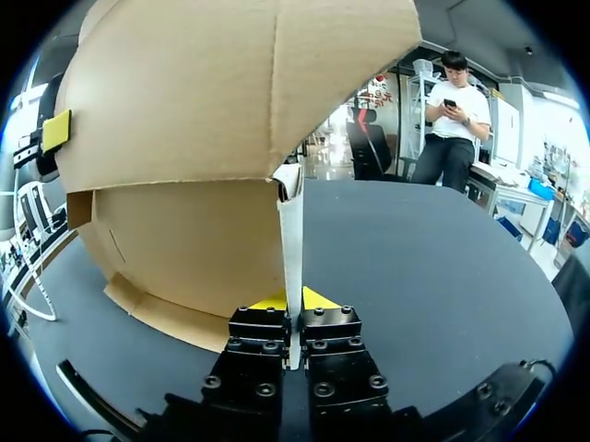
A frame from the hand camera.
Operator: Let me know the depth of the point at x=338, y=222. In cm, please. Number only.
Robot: 31.9
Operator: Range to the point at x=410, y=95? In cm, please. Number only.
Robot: 213.9
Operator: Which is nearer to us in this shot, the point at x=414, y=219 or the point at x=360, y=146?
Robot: point at x=414, y=219
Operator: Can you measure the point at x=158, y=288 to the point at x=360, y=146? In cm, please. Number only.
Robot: 181.0
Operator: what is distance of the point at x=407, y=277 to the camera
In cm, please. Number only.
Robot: 19.3
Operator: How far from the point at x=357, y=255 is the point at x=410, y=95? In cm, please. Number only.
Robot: 321.5
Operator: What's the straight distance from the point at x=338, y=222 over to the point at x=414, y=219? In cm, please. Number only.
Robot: 14.6
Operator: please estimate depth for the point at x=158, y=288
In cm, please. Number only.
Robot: 14.8
